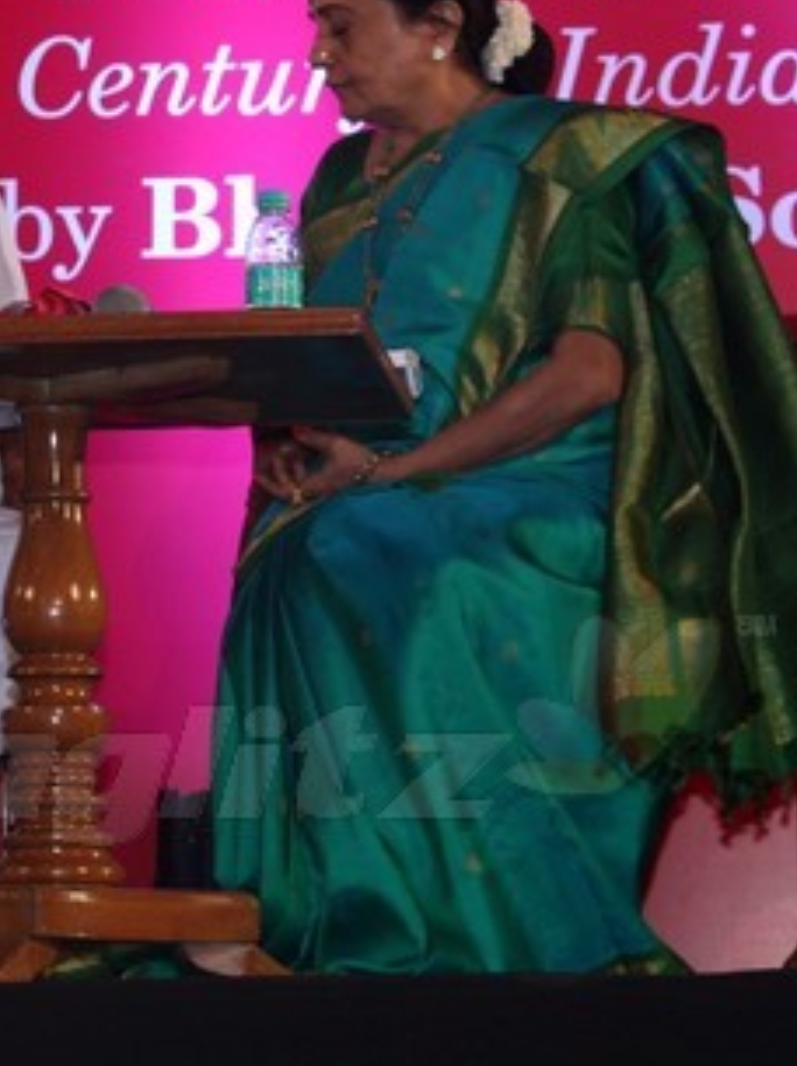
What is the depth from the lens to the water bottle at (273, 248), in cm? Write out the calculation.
Opposite edges: (274, 189), (273, 308)
Actual size across the line of sight ~ 14.3 cm
Size in the image = sqrt((274 - 273)**2 + (308 - 189)**2) = 119 px
Focal length ~ 3660 px
Depth = focal length * actual size / size in the image = 3660 * 14.3 / 119 = 439.8 cm
